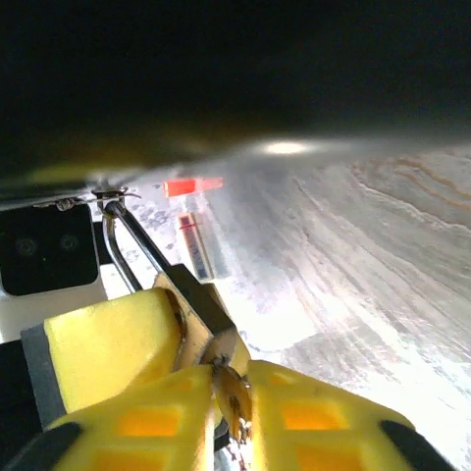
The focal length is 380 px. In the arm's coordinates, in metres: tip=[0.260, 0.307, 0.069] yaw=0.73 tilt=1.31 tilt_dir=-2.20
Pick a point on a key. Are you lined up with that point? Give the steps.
Key: pixel (230, 388)
Where the gripper would land, going straight down: (416, 330)
Offset right in the image ≈ 0.001 m
Offset up in the image ≈ -0.001 m
Image right, in the arm's axes = (cos(yaw), sin(yaw)) = (cos(0.73), sin(0.73)) = (0.745, 0.667)
Image up, in the arm's axes = (-sin(yaw), cos(yaw)) = (-0.667, 0.745)
Move = offset right × image right + offset up × image up = 0.001 × (0.745, 0.667) + (-0.001) × (-0.667, 0.745) = (0.001, 0.000) m
Goal = tip + move = (0.260, 0.307) + (0.001, 0.000) = (0.261, 0.307) m
Length of the move = √(0.001² + 0.000²) = 0.001 m
Lined up (within 0.02 m)? 0.001 < 0.02, so yes
